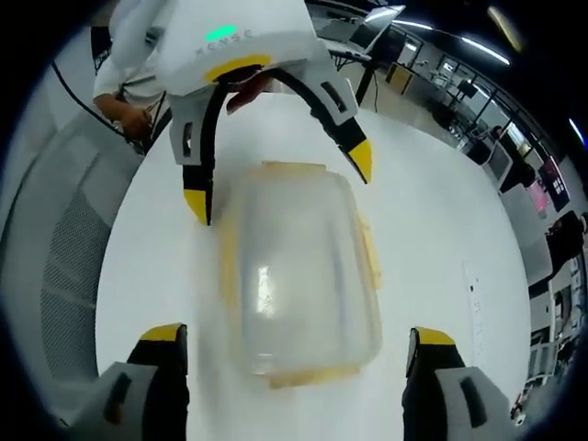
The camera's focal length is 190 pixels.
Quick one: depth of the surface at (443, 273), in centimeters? 23.7 centimeters
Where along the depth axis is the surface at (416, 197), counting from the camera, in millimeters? 299 millimeters
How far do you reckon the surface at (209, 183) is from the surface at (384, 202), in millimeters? 248 millimeters
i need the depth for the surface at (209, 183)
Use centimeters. 14.0 centimeters
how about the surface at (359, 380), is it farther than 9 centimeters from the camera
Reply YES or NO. YES
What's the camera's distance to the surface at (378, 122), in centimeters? 41.1 centimeters
